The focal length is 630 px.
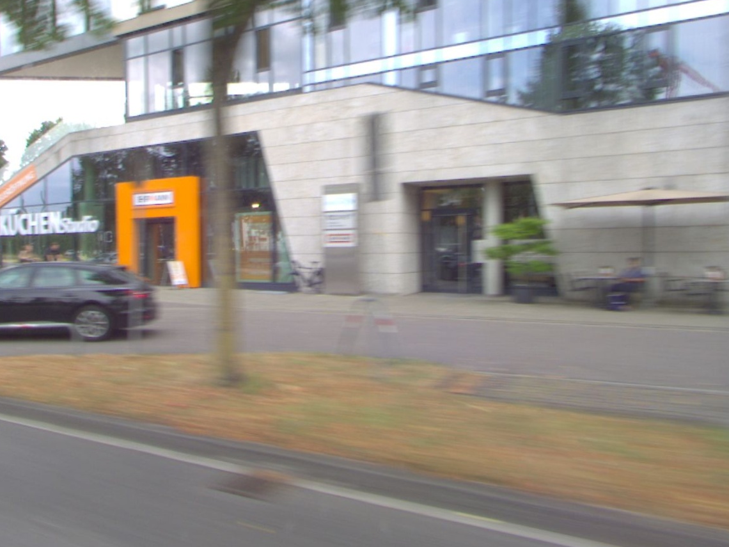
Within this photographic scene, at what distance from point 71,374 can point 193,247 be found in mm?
16084

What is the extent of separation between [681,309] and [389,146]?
11942 mm

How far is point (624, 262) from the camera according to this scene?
17137mm

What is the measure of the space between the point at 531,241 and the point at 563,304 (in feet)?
9.22

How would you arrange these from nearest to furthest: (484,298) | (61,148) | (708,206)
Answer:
(708,206) → (484,298) → (61,148)

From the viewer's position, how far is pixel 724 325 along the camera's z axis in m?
13.2

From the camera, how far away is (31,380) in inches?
272

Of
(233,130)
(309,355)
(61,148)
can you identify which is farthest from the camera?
(61,148)

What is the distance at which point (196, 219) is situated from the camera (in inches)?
908

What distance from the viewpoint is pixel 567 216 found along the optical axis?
1770cm

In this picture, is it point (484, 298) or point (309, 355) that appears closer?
point (309, 355)

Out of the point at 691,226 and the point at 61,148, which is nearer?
the point at 691,226

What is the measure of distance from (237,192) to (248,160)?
2994cm

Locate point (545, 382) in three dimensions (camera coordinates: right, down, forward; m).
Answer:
(2.26, 1.32, 8.26)

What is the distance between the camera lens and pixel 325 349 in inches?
432

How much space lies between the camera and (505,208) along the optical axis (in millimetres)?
20119

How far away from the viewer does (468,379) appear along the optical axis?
8293mm

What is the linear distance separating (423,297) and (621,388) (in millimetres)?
11572

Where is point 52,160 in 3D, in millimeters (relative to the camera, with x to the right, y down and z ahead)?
(-14223, -4922, 27138)

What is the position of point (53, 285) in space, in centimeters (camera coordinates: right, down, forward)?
(-630, 23, 1212)

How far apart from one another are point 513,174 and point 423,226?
12.9 feet

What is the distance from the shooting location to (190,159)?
1382 inches
